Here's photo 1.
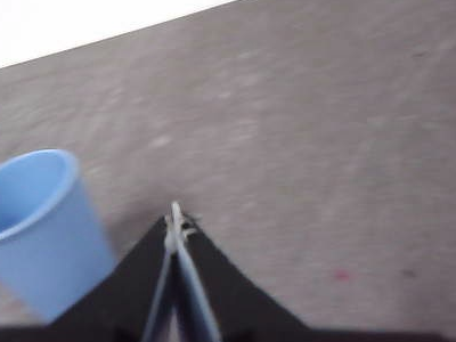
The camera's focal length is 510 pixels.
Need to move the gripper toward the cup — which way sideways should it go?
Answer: left
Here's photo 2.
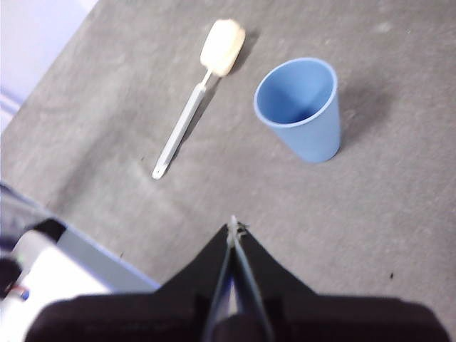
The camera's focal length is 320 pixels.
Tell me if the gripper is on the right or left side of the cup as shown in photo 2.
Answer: left
